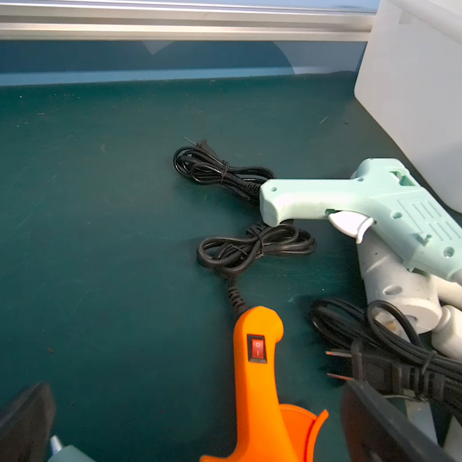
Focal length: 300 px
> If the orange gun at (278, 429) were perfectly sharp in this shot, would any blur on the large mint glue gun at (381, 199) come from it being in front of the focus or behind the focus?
Behind the focus.
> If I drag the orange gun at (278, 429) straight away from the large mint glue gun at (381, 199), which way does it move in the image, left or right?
Left.
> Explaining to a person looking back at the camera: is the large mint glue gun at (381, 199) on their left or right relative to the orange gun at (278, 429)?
Left.
